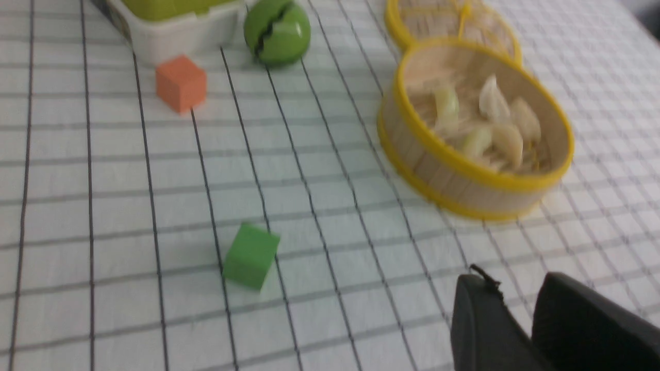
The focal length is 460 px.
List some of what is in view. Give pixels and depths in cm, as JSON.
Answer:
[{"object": "green cube", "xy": [251, 255], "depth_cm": 38.7}]

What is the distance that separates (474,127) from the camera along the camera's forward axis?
1.859ft

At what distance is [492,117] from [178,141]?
0.37 m

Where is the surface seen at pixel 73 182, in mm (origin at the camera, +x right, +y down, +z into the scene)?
(-237, -8, 427)

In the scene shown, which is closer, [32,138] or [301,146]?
[32,138]

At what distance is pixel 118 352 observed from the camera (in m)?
0.34

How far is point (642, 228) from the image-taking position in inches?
24.46

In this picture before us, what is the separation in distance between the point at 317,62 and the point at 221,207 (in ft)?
1.02

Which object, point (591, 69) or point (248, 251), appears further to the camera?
point (591, 69)

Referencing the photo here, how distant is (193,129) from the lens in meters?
0.52

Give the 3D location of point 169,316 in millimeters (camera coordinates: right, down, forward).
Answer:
(-130, 100, 373)

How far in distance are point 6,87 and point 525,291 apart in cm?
57.9

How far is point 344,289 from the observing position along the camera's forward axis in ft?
1.45

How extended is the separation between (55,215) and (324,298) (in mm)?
244

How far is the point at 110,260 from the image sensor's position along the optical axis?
38.9 centimetres

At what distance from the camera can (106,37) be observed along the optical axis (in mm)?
574

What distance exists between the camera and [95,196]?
42.4 centimetres

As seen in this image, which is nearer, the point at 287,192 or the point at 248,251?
the point at 248,251
